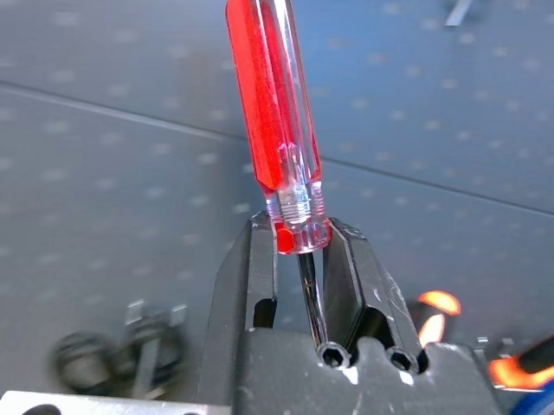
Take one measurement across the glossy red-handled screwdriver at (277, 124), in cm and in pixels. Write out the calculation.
True span ≈ 2.2 cm
Edge pixels: (246, 130), (312, 118)
Span in the image = √((312 − 246)² + (130 − 118)²) = 67 px
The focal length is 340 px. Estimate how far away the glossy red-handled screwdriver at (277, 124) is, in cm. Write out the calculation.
Depth = focal length × true span ÷ span in the image = 340 × 2.2 ÷ 67 = 11.2 cm
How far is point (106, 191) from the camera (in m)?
0.185
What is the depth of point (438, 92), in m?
0.199
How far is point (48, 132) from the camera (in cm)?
17.1
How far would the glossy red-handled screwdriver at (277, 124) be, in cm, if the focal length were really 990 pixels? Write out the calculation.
Depth = focal length × true span ÷ span in the image = 990 × 2.2 ÷ 67 = 32.5 cm
